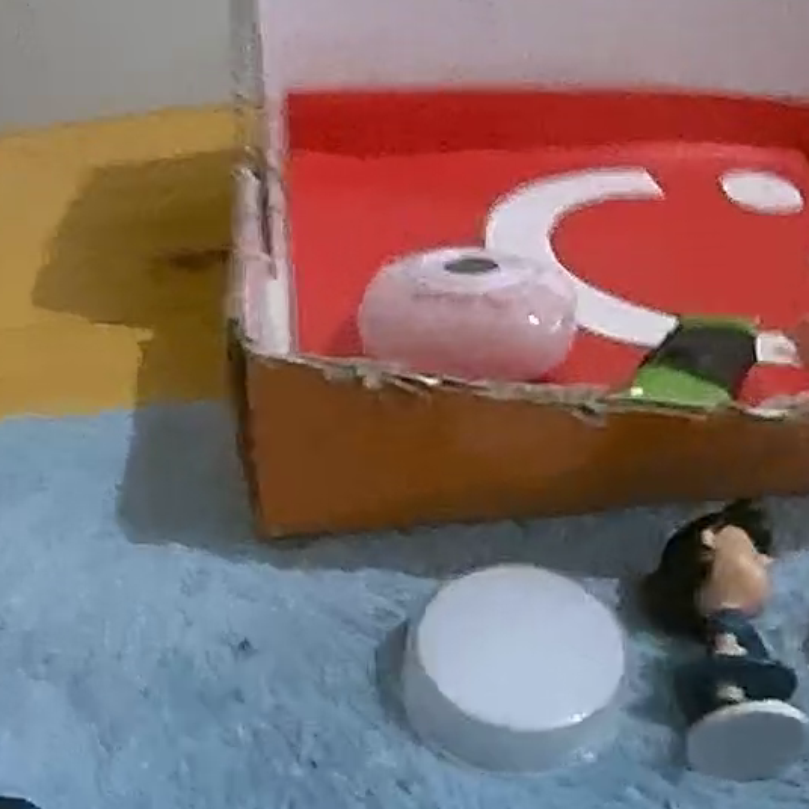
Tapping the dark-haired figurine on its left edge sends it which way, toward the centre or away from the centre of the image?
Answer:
away from the centre
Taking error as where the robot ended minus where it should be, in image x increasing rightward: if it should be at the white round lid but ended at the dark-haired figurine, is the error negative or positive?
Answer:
positive
